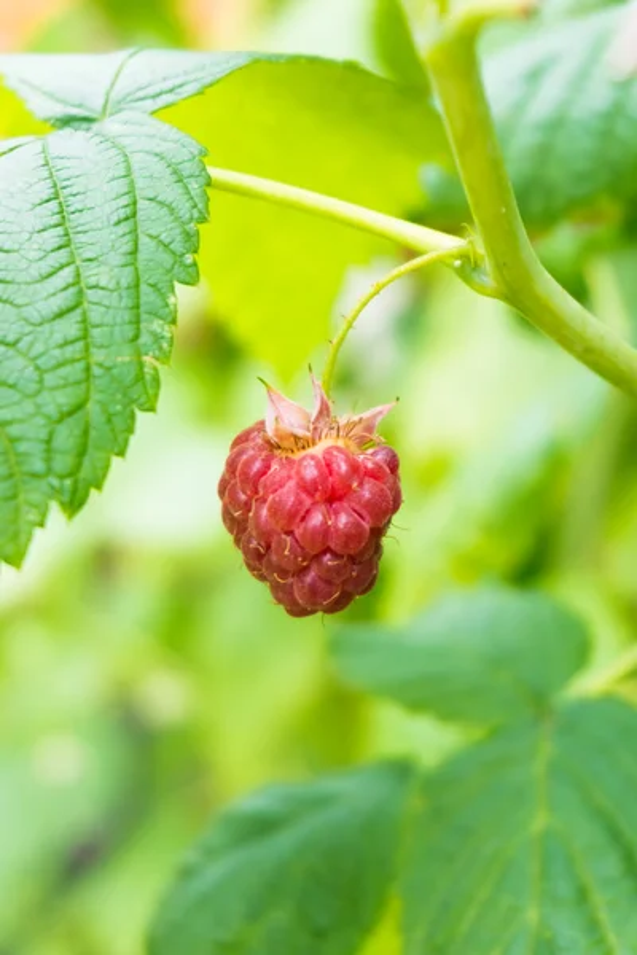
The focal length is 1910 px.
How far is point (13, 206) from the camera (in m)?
0.18
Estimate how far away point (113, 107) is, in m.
0.20
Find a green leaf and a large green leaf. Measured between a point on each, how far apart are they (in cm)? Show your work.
Green leaf: pixel (309, 155), depth ≈ 24.9 cm
Large green leaf: pixel (470, 654), depth ≈ 25.6 cm
Gap in the image plane ≈ 6.9 cm
Depth gap = 25.6 − 24.9 = 0.7 cm
Distance = √(gap in the image plane² + depth gap²) = √(6.9² + 0.7²) = 6.9 cm
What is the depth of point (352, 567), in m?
0.19
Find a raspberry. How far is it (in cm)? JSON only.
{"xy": [311, 503], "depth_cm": 19.2}
